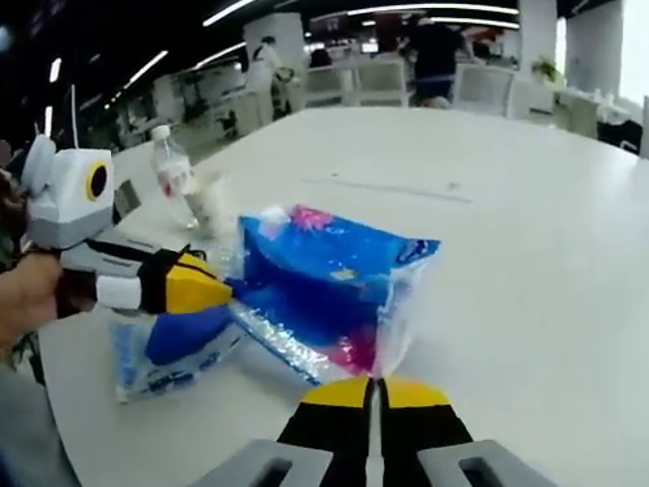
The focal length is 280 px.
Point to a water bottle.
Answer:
[173,172]

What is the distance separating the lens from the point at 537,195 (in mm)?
323

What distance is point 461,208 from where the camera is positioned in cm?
32.8

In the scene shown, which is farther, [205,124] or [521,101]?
[205,124]

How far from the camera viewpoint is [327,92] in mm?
2645

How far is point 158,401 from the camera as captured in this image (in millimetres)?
194

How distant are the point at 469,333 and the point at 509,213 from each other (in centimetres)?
20.3

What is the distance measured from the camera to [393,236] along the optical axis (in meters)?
0.17

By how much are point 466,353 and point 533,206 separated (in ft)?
0.85

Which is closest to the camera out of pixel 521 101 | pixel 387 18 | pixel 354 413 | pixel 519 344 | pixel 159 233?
pixel 354 413

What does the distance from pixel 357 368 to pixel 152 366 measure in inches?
8.60

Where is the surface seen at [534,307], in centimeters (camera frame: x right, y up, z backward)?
(18.8, -5.8, -19.2)

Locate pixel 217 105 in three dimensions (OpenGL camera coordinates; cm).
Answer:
(-197.8, 242.0, -419.5)

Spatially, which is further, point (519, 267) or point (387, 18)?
point (387, 18)

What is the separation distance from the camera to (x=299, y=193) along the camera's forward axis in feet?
1.44

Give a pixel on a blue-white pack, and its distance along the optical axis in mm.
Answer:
[169, 342], 234 mm

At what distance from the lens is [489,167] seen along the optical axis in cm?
41.0

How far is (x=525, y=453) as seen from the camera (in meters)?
0.10

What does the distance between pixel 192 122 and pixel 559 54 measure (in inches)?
264.90
